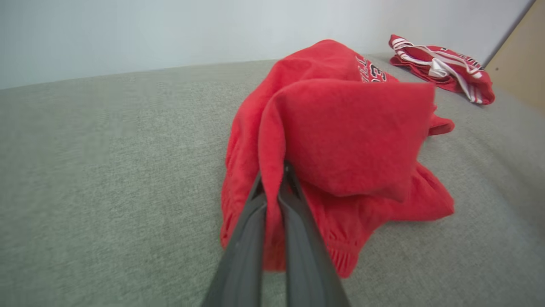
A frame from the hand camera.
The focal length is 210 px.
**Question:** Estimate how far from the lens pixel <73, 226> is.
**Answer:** 117 millimetres

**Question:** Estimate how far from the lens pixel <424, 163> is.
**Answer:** 193 millimetres

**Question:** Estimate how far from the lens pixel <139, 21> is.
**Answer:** 348 millimetres

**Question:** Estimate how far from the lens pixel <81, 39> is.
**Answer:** 327 millimetres

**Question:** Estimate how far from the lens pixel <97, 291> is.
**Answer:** 99 millimetres

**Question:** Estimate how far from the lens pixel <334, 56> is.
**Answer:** 168 millimetres

